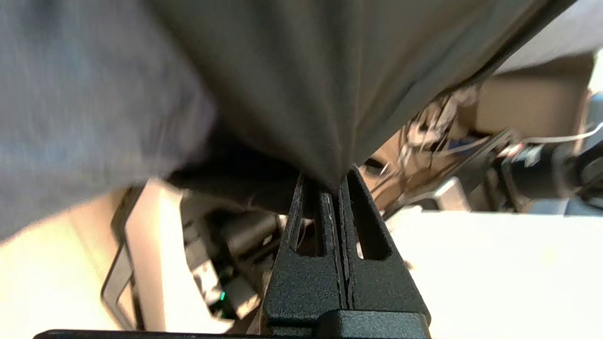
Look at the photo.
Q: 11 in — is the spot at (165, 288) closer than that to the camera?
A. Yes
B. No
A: B.
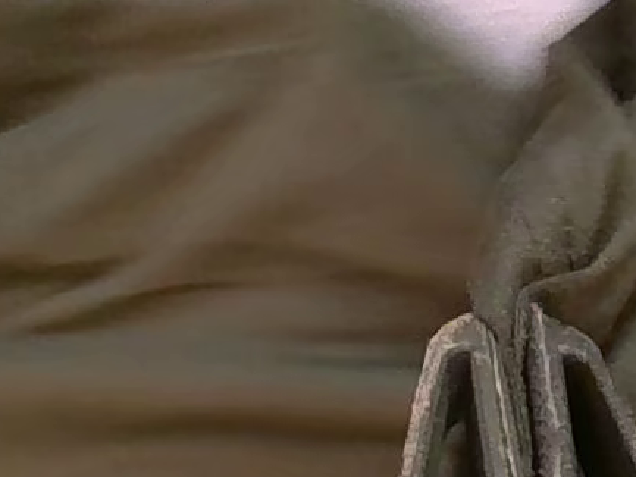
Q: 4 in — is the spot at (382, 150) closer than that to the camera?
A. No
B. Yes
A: A.
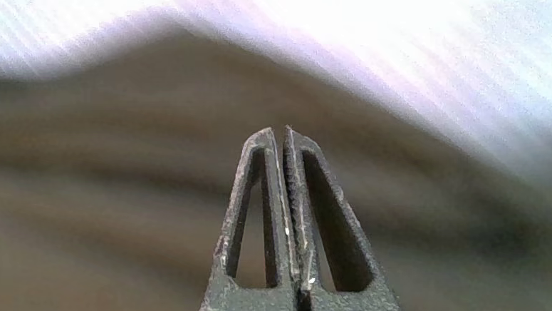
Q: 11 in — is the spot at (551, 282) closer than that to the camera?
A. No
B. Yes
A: B.
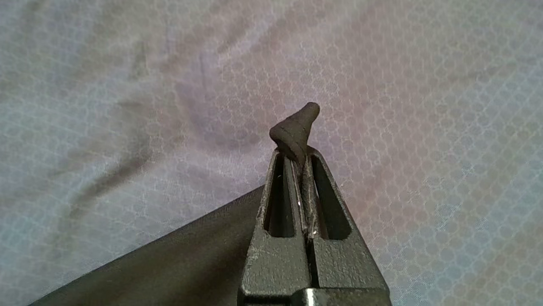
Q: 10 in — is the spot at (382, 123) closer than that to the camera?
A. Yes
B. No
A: A.
